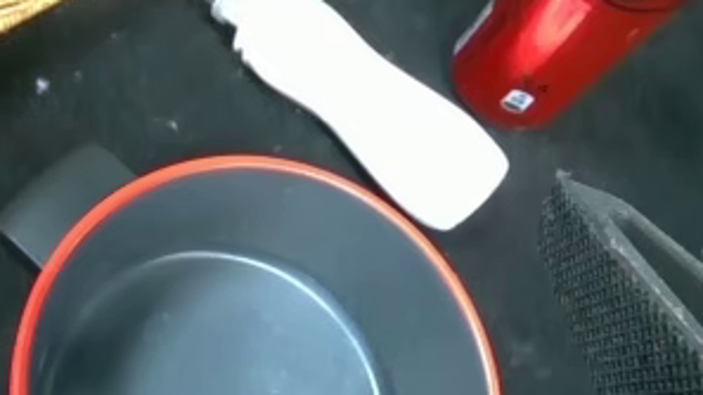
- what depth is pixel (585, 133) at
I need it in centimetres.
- Close to 40.1cm.
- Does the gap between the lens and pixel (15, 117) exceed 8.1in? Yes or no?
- Yes
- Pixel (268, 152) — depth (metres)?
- Roughly 0.329m from the viewpoint.
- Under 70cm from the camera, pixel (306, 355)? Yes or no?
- Yes
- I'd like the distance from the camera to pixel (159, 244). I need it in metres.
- Roughly 0.281m.
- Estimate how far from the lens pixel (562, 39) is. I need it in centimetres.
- About 32.8cm.
